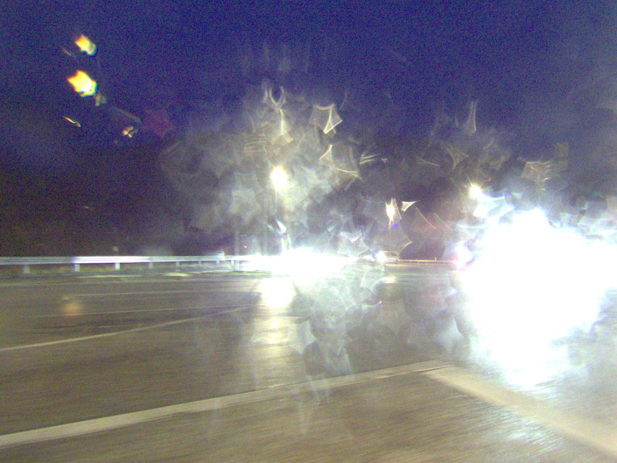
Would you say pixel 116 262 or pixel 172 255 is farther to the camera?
pixel 172 255

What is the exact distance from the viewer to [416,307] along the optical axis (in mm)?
8972

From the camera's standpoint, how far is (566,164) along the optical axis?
1903 cm

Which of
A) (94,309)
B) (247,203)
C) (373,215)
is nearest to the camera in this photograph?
(94,309)

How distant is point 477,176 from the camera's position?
3201cm

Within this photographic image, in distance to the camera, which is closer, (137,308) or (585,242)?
(137,308)

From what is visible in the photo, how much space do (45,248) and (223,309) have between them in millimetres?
17936

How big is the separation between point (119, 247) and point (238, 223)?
35.7 feet

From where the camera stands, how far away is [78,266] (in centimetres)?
2013

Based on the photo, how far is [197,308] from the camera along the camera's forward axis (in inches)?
339

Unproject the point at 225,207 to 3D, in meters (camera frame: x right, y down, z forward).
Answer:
(-3.69, -1.02, 18.67)

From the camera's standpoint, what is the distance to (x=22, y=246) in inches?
846

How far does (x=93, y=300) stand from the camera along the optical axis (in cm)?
936

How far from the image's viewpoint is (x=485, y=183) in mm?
31840

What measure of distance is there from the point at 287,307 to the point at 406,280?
25.2ft

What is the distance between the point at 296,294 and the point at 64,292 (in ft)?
19.3

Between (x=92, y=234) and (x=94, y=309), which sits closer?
(x=94, y=309)

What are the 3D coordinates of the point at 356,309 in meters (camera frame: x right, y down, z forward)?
(1.02, 1.59, 8.56)

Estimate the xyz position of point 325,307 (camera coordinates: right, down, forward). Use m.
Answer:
(0.38, 1.60, 8.89)

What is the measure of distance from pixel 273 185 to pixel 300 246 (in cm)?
2143

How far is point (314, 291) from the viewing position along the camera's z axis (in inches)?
448

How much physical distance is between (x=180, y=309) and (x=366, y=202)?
17.1 m

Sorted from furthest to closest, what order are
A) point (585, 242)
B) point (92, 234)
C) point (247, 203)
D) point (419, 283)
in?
point (585, 242), point (92, 234), point (247, 203), point (419, 283)
